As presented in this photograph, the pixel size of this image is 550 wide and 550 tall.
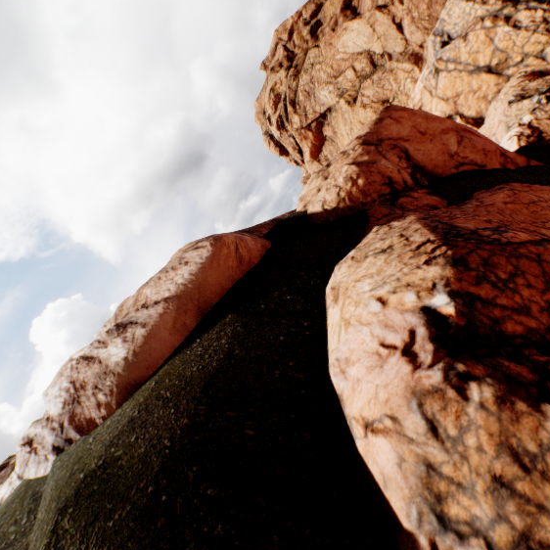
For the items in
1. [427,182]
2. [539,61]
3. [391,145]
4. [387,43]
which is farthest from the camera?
[387,43]

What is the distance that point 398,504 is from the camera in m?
2.59

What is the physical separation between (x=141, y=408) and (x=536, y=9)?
1105 inches

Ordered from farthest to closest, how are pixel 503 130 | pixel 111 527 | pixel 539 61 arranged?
1. pixel 539 61
2. pixel 503 130
3. pixel 111 527

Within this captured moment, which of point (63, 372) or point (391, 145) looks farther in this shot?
point (391, 145)

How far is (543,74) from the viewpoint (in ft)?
61.4

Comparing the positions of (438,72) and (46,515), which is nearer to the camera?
(46,515)

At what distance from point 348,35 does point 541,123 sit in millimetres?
27922

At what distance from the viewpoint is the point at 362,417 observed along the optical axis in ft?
10.2

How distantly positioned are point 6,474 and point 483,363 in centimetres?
1085

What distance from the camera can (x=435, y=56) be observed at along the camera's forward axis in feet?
75.3

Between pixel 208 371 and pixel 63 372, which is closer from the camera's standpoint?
pixel 208 371

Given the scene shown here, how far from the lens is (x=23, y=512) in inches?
170

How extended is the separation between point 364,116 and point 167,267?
1262 inches

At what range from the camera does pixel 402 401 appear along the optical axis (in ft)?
8.90

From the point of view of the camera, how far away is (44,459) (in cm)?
501

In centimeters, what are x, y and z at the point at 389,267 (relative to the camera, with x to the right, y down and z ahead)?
(134, -9, 374)

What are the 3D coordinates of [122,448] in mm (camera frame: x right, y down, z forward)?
(-1970, 2236, 3989)

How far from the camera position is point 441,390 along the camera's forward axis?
101 inches

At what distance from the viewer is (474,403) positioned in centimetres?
243

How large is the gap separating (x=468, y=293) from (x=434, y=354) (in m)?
0.70

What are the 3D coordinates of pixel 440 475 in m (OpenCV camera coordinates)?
(1.25, 1.52, 2.45)

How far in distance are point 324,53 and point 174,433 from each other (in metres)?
41.8
